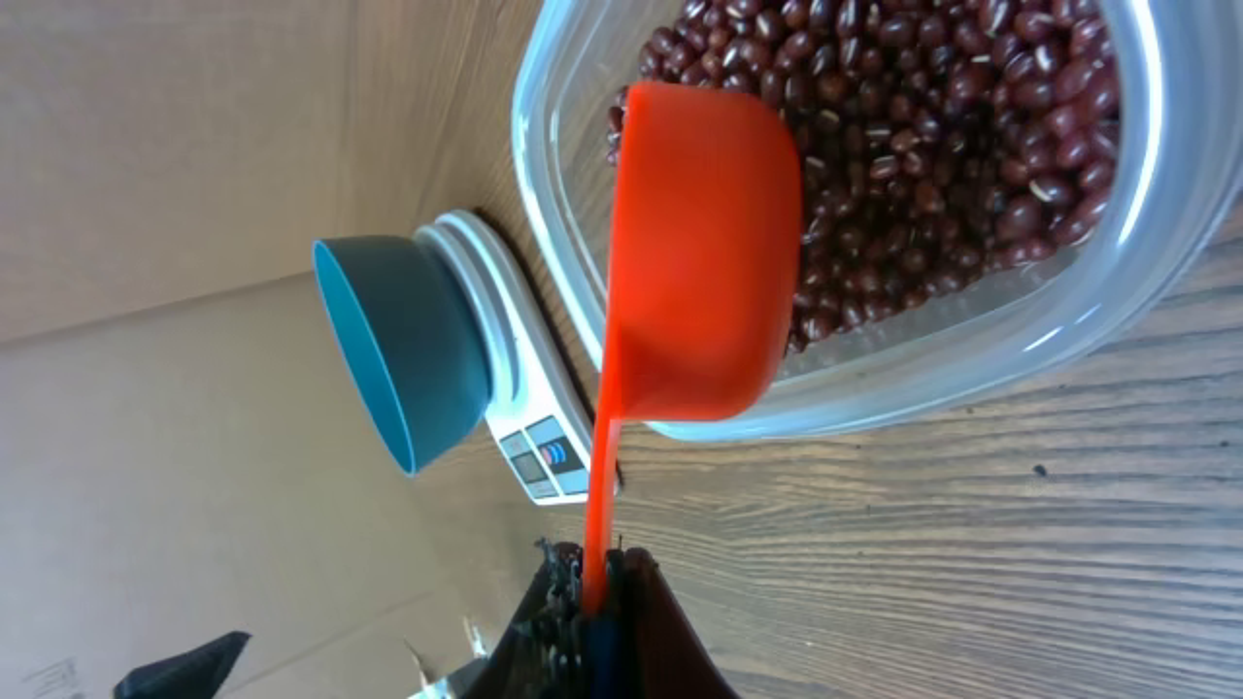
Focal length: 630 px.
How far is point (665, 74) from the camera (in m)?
0.171
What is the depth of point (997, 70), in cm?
12.3
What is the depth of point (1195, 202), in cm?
7.0
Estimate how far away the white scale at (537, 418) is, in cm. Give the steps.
Real size ≈ 21.3 cm
Opposite edges: (445, 216), (575, 502)
Apparent size = sqrt((575 - 445)^2 + (502 - 216)^2) = 314 px
Distance from the camera = focal length * real size / apparent size = 630 * 21.3 / 314 = 42.7 cm
